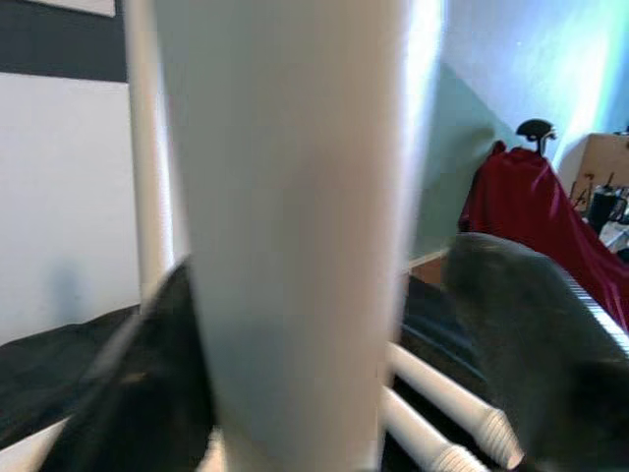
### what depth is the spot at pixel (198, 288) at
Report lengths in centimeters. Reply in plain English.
The spot at pixel (198, 288) is at a depth of 6.6 centimeters.

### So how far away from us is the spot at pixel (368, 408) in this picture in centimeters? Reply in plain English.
The depth at the spot at pixel (368, 408) is 7.1 centimeters.

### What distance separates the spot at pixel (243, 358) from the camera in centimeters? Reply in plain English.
The camera sees the spot at pixel (243, 358) at a depth of 6.2 centimeters.

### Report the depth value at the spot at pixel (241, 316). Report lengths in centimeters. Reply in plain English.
The depth at the spot at pixel (241, 316) is 6.1 centimeters.

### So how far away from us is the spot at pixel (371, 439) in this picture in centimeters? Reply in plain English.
From the viewpoint of this photo, the spot at pixel (371, 439) is 7.7 centimeters away.

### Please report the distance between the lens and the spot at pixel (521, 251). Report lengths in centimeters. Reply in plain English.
The spot at pixel (521, 251) has a depth from the camera of 7.9 centimeters.

